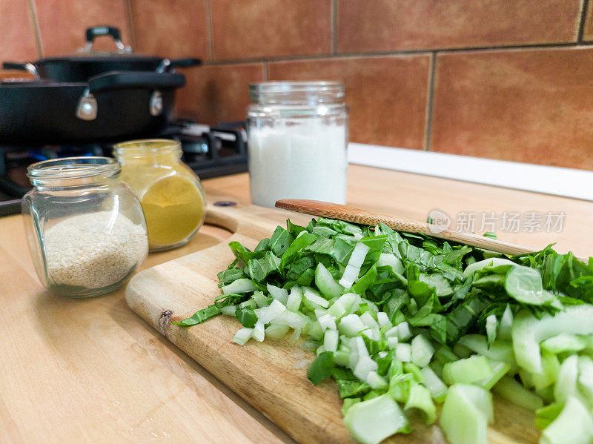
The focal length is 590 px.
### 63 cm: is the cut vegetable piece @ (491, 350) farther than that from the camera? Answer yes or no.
no

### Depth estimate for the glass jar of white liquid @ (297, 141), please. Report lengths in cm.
I'd estimate 55.7 cm.

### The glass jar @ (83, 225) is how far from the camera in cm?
The glass jar @ (83, 225) sits about 42.9 cm away.

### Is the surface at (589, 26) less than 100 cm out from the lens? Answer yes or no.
yes

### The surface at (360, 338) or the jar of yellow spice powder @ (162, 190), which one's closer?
the surface at (360, 338)

